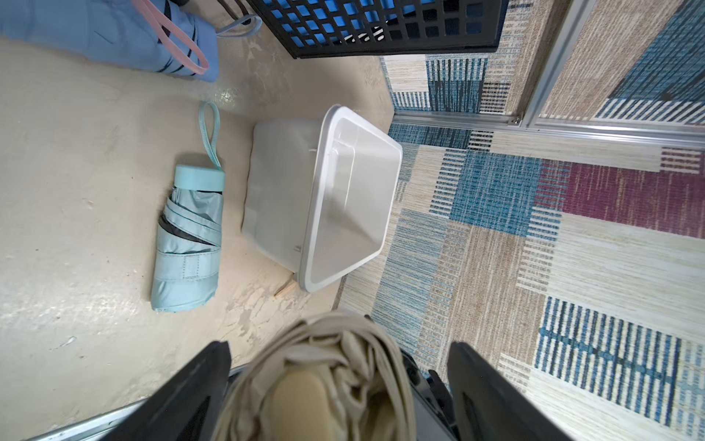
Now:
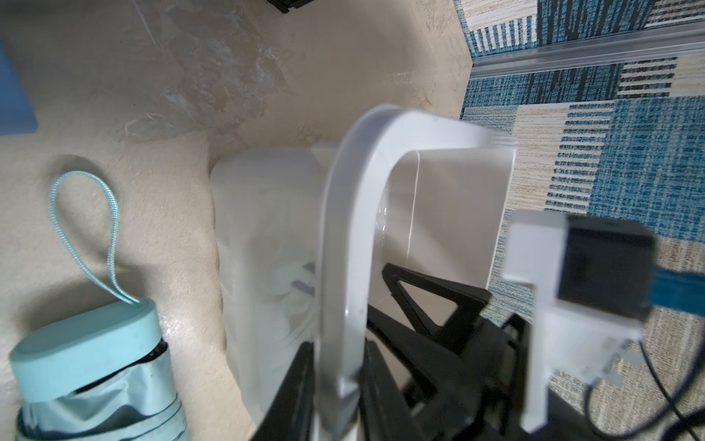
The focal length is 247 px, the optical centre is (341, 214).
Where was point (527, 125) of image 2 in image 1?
[423, 157]
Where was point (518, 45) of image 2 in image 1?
[420, 107]
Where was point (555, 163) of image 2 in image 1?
[436, 182]
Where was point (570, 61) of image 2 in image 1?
[447, 123]
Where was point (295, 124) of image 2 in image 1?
[290, 113]
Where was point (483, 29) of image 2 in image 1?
[400, 92]
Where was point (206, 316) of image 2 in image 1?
[233, 198]
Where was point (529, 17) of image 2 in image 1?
[424, 92]
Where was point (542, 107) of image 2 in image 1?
[432, 147]
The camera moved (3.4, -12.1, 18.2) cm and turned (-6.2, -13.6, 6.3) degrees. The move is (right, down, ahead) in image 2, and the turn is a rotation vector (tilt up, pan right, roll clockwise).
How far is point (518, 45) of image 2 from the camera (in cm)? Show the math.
Same point in image 1: (420, 107)
Lens distortion: small, but non-square pixels can throw off triangulation
Estimated depth ≈ 50.5 cm
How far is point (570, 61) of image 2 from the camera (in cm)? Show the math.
Same point in image 1: (447, 123)
Lens distortion: small, but non-square pixels can throw off triangulation
Estimated depth ≈ 48.1 cm
